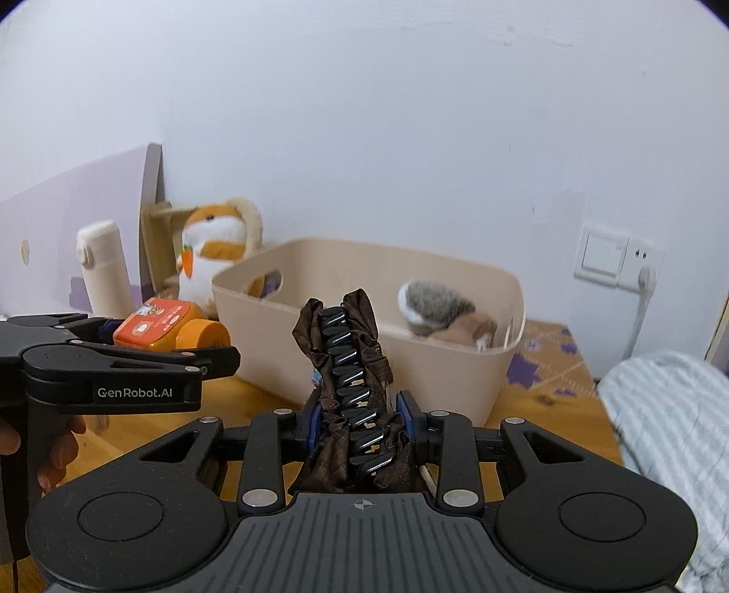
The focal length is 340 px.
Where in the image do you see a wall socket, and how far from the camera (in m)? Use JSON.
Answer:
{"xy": [640, 262], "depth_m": 0.424}

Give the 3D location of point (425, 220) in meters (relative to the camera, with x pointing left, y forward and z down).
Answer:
(-0.096, 0.511, -0.156)

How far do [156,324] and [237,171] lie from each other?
464 mm

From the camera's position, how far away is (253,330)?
0.30m

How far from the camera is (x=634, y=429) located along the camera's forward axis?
11.59 inches

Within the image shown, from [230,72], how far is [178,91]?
135 millimetres

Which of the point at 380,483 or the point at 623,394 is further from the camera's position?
the point at 623,394

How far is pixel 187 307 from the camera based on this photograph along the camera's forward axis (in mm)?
200

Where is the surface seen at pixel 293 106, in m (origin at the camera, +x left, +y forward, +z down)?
(0.116, 0.472, -0.352)

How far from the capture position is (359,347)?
14.7cm

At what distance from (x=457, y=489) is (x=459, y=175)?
19.37 inches

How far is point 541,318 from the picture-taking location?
1.723ft

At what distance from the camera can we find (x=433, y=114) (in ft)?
1.41

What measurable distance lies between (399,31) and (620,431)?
24.79 inches

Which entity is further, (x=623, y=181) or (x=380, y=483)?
(x=623, y=181)

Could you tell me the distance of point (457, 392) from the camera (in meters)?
0.24

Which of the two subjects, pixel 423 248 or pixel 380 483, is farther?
pixel 423 248

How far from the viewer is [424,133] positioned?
1.473 feet

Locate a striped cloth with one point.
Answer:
(675,434)
